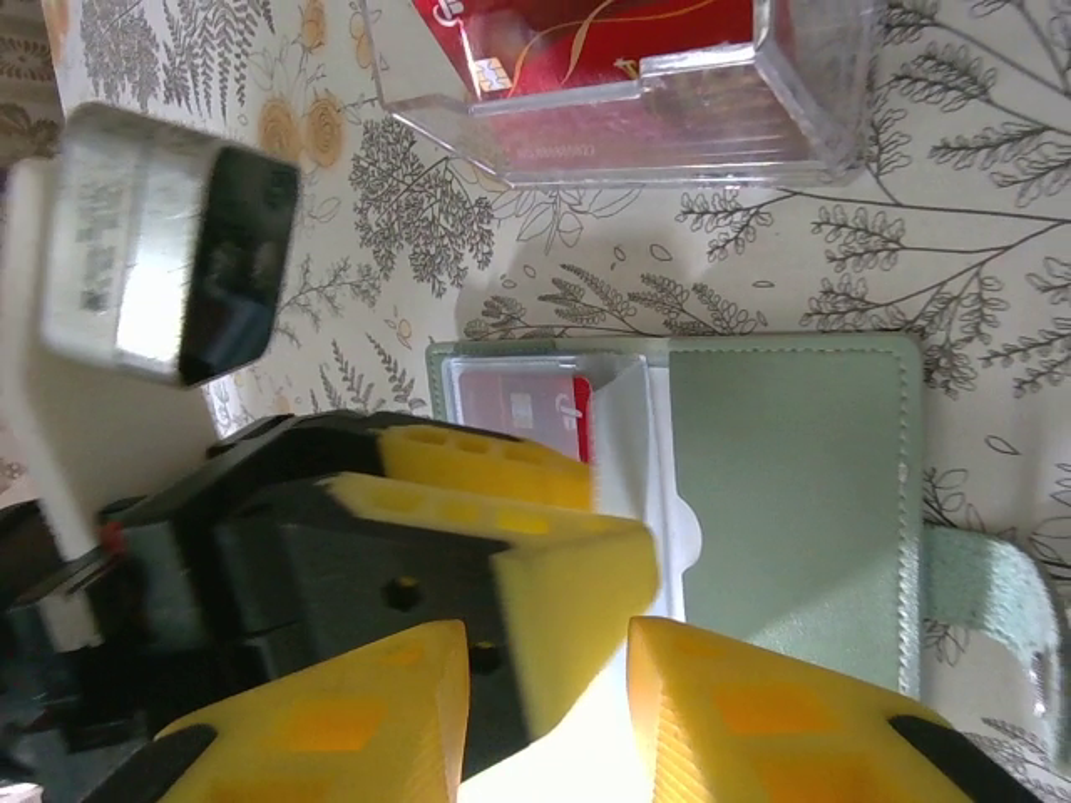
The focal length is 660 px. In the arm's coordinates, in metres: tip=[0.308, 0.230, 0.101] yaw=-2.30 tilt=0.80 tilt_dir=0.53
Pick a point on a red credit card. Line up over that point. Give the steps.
Red credit card: at (544, 409)
Where the gripper would land: (806, 489)
Gap right in the image ≈ -0.072 m
Gap up in the image ≈ 0.012 m
Image right, in the arm's axes = (cos(yaw), sin(yaw)) = (cos(-2.30), sin(-2.30)) = (-0.666, -0.746)
Image up, in the arm's axes = (-sin(yaw), cos(yaw)) = (0.746, -0.666)
Move = gap right × image right + gap up × image up = -0.072 × (-0.666, -0.746) + 0.012 × (0.746, -0.666) = (0.057, 0.046) m
New position = tip + move = (0.308, 0.230) + (0.057, 0.046) = (0.365, 0.276) m
Length of the move = √(0.057² + 0.046²) = 0.073 m
Lined up to begin with (within 0.02 m)? 0.073 ≥ 0.02, so no
